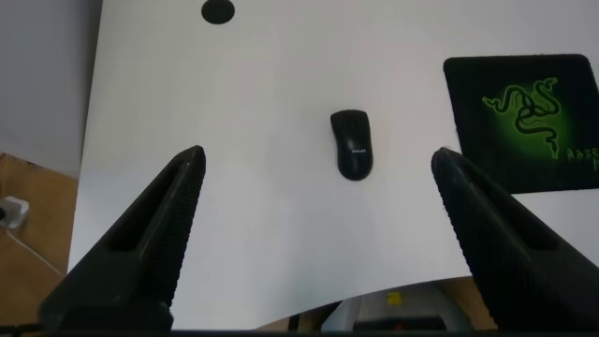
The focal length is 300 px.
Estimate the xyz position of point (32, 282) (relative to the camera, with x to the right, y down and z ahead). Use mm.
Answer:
(-935, 411, 1070)

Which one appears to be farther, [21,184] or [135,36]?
[21,184]

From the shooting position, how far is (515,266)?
0.077 meters

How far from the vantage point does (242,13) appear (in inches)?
21.07

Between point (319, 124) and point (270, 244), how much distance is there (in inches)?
8.01

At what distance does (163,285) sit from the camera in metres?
0.082

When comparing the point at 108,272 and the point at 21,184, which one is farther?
the point at 21,184

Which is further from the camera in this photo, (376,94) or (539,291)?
(376,94)

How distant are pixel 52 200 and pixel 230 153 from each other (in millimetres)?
1081

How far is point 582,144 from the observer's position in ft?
1.660

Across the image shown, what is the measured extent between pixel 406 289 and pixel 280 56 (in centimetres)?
42.1

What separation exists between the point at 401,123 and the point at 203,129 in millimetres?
322

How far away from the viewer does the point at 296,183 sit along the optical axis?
461 millimetres

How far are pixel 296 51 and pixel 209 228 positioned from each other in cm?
32.6

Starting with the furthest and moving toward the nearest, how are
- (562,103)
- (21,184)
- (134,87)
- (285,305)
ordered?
(21,184)
(562,103)
(134,87)
(285,305)

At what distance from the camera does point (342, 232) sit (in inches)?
17.57

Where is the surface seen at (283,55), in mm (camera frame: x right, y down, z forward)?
(-18, -192, 518)

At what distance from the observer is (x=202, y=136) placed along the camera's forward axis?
1.553 ft

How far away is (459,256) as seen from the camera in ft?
1.466

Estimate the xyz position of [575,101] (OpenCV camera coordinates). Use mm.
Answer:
(495, -116, 526)

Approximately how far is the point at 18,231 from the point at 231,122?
1161 mm

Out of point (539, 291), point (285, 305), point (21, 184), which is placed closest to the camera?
point (539, 291)

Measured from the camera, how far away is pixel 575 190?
0.484m
